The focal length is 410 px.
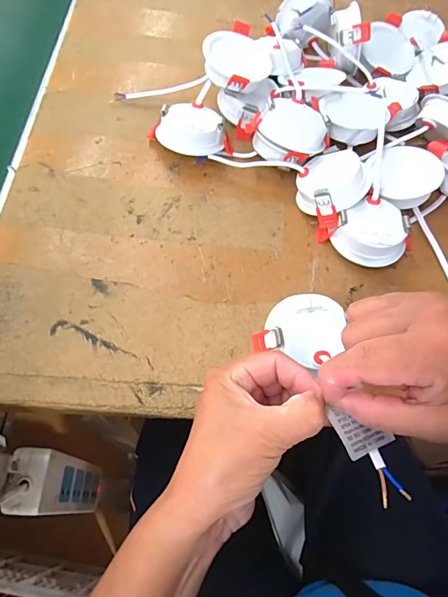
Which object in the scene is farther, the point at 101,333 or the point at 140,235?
the point at 140,235

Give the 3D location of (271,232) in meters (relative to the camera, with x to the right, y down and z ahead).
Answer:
(0.047, -0.065, 0.404)

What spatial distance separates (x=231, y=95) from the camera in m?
0.44

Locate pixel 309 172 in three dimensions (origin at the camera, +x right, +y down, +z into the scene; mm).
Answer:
(83, -121, 399)

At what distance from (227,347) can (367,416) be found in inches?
5.79

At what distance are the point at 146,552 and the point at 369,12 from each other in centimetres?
67.8

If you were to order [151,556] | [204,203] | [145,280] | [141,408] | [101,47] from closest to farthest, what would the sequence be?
[151,556] < [141,408] < [145,280] < [204,203] < [101,47]

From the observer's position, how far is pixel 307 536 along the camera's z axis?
0.49 m

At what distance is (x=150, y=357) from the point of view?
0.34 metres

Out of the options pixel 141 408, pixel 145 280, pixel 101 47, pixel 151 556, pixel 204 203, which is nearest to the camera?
pixel 151 556

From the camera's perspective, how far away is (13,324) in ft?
1.12

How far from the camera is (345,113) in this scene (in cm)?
41.8

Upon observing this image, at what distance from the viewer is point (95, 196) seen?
0.41 m

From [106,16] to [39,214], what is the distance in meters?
0.31

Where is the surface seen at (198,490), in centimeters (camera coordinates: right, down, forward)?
(-1.3, 9.8, 21.2)

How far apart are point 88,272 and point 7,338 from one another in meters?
0.09

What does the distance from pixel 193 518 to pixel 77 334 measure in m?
0.19

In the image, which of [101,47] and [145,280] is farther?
[101,47]

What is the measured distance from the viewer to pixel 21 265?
0.37 m

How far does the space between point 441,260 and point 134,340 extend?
295 millimetres

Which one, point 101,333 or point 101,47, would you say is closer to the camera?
point 101,333

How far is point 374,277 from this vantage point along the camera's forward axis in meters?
0.38

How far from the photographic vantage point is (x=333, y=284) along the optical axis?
37.7 centimetres
